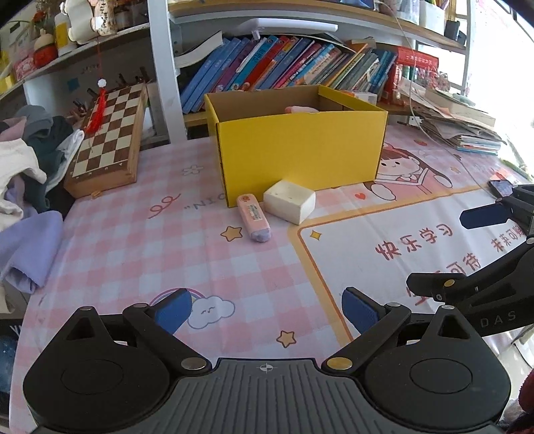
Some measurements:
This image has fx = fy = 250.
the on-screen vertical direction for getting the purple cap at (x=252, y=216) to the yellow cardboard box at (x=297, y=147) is up
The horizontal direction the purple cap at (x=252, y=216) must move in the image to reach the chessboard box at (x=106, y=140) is left.
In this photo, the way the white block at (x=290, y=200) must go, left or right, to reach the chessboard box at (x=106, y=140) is left.
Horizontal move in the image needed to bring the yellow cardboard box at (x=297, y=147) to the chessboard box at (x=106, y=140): left.
